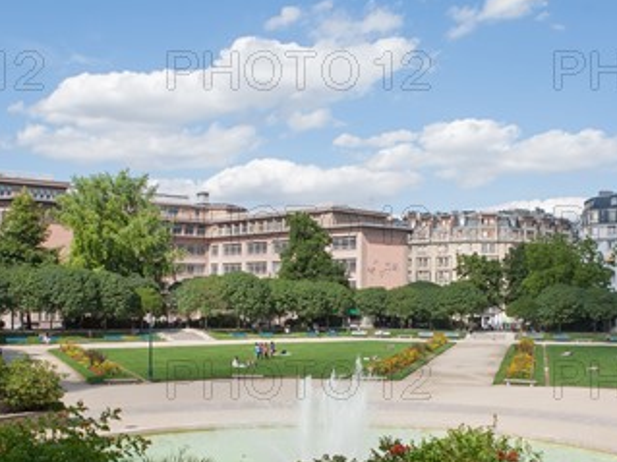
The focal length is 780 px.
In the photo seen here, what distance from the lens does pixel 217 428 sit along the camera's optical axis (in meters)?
20.3

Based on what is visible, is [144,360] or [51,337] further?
[51,337]

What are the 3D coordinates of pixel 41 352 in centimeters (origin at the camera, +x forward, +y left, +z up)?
(4854, 1630, -753)

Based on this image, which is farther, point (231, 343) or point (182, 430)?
point (231, 343)

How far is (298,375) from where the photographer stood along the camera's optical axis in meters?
33.2

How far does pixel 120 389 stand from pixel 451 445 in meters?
23.3

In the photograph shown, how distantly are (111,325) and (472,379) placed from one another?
49037mm

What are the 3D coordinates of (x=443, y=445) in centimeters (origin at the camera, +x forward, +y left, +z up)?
(811, -144, -229)

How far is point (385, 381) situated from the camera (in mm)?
31548

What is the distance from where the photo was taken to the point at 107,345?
5672cm

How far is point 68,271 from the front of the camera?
6810 cm

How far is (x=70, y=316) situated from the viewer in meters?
68.4

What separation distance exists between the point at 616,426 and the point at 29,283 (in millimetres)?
56513

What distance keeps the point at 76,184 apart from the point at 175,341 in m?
21.8

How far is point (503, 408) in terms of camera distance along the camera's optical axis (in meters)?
23.6

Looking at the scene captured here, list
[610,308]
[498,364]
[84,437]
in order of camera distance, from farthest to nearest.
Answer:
[610,308], [498,364], [84,437]

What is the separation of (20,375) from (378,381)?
14765 mm

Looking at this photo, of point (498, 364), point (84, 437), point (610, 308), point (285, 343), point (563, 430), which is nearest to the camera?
point (84, 437)

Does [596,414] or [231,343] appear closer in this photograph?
[596,414]

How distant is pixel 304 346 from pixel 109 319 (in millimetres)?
26843

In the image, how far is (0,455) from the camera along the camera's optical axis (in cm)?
906

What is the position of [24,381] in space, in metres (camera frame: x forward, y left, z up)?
(21.16, 7.58, -4.06)

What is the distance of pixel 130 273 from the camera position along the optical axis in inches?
3030
